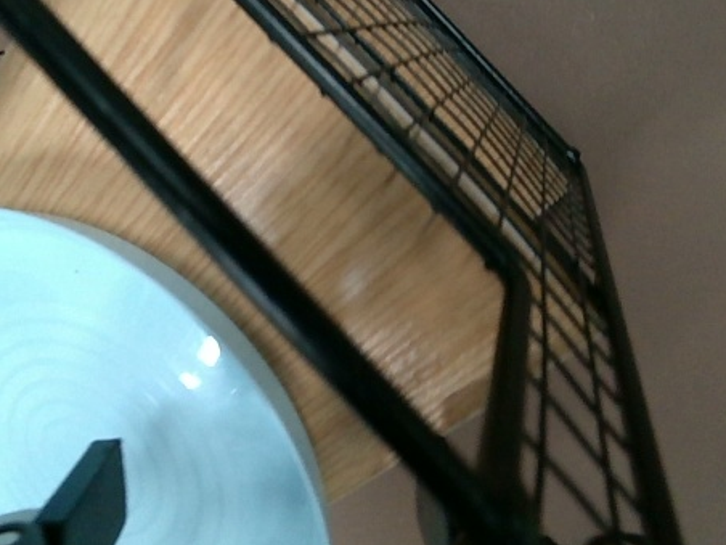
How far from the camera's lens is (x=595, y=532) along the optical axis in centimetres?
34.1

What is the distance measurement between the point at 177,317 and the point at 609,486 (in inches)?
4.15

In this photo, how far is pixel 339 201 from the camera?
5.83 inches

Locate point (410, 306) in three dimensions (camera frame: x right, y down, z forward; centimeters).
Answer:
(1.1, 0.8, 15.4)

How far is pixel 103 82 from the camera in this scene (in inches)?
2.59

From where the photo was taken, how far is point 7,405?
19.6 cm

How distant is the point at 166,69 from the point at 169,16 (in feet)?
0.041

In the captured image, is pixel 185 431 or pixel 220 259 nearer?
pixel 220 259

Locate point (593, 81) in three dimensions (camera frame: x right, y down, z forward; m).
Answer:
(0.096, -0.080, 0.264)

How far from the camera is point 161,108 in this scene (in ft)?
0.487

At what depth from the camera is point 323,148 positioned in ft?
0.472

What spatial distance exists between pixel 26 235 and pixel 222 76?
0.072 m

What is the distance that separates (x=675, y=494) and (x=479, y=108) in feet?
0.753

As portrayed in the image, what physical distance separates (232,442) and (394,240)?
74 mm

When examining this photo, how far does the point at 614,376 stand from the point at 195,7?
4.92 inches

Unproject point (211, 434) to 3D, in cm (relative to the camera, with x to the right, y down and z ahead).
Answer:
(-4.3, 4.6, 17.5)

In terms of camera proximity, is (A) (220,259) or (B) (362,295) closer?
(A) (220,259)

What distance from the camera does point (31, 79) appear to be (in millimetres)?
152

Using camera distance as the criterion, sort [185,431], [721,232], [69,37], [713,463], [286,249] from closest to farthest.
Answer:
[69,37] → [286,249] → [185,431] → [721,232] → [713,463]

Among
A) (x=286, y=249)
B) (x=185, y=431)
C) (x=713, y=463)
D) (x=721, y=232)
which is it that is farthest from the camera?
(x=713, y=463)

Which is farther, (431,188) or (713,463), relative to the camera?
(713,463)

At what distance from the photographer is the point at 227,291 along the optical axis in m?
0.160

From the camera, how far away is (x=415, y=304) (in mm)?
154
